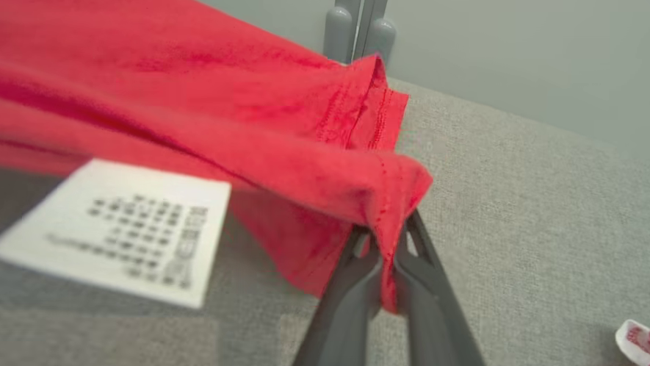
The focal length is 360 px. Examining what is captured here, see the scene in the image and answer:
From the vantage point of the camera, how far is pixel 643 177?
25.9 centimetres

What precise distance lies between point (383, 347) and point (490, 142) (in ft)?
0.557

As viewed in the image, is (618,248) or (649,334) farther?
(618,248)

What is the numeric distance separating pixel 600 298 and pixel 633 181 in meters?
0.125

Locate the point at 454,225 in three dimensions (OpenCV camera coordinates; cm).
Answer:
(7.7, 2.6, 20.8)

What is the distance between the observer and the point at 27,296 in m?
0.167

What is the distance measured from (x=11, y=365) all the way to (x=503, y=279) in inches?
8.92

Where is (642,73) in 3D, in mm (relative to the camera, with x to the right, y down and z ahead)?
(450, -157, 452)

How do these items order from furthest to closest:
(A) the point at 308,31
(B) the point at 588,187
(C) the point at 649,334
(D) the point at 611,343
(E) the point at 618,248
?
1. (A) the point at 308,31
2. (B) the point at 588,187
3. (E) the point at 618,248
4. (D) the point at 611,343
5. (C) the point at 649,334

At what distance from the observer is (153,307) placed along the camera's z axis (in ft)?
0.552

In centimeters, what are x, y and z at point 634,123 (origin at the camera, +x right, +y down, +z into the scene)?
(49.5, -9.6, 51.3)

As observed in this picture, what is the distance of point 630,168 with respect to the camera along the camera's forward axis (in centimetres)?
26.3

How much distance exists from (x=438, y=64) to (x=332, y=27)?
0.571 feet

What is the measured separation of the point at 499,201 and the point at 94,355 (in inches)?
8.82

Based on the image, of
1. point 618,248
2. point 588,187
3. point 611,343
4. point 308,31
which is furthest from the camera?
point 308,31

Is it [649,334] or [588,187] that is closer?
[649,334]

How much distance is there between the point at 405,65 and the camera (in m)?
0.579

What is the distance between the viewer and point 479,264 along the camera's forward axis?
19.5cm

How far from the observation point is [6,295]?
0.166m

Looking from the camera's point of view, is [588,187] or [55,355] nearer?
[55,355]

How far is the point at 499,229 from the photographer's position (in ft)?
0.690

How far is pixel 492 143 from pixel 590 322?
13.2cm

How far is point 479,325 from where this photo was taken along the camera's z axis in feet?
0.578
